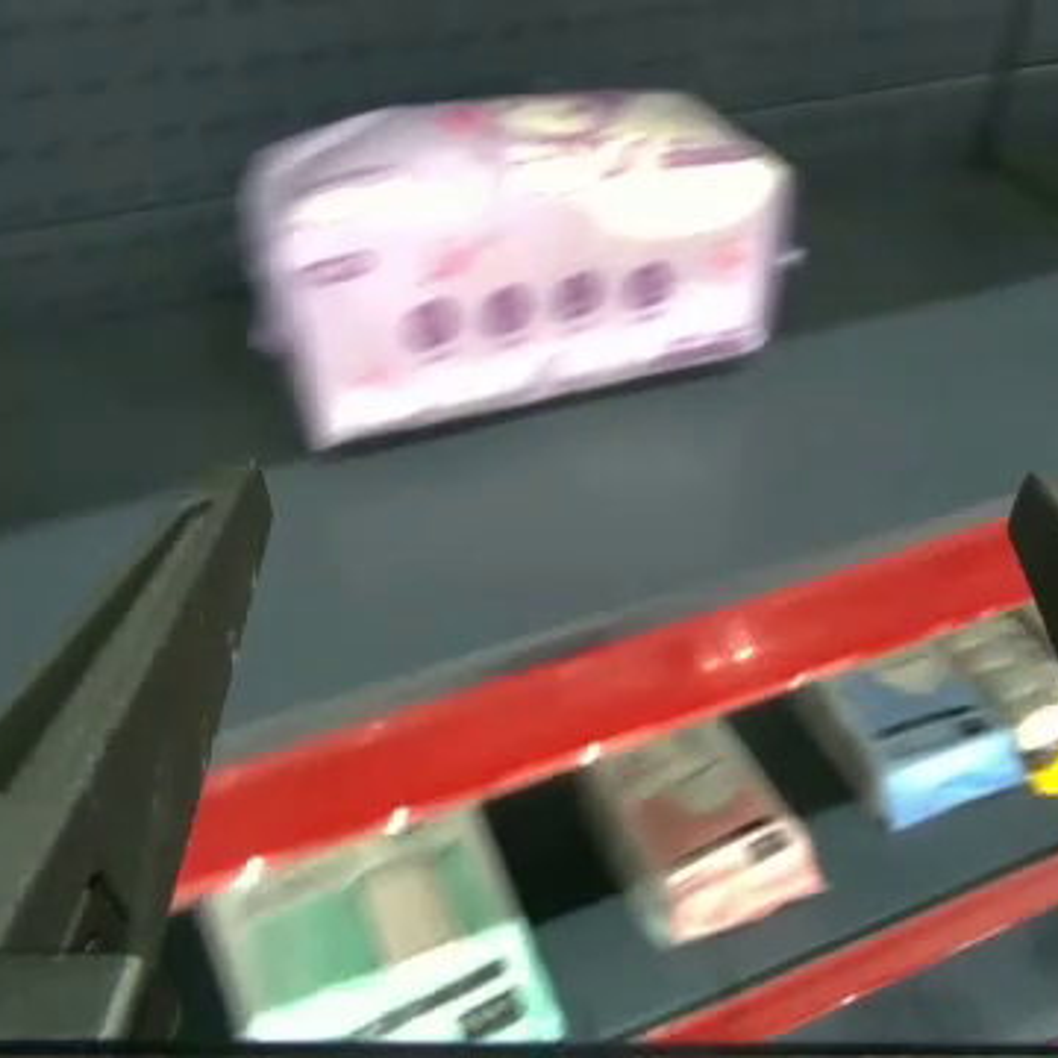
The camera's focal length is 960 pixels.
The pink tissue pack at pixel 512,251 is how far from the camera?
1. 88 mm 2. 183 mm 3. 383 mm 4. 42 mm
3. 383 mm
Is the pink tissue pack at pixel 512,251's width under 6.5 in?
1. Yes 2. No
1. Yes
